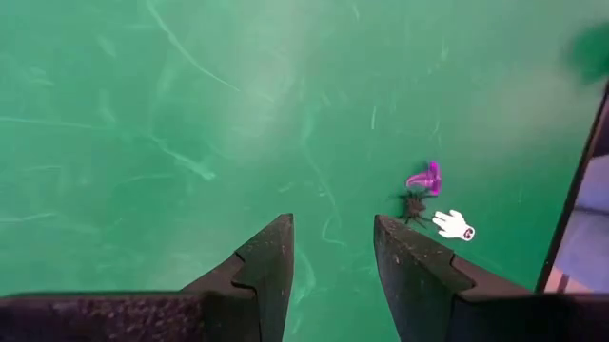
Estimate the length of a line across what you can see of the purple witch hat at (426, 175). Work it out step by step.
Actual size: about 1.9 cm
Endpoints: (423, 186), (431, 161)
Apparent size = sqrt((431 - 423)^2 + (186 - 161)^2) = 26 px
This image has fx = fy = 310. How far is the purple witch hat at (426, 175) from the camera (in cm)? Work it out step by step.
Distance from the camera = focal length * actual size / apparent size = 310 * 1.9 / 26 = 22.7 cm
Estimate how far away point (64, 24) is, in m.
0.141
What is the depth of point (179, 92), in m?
0.162
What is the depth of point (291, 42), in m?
0.178
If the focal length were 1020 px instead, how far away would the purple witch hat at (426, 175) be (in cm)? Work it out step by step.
Distance from the camera = focal length * actual size / apparent size = 1020 * 1.9 / 26 = 74.5 cm
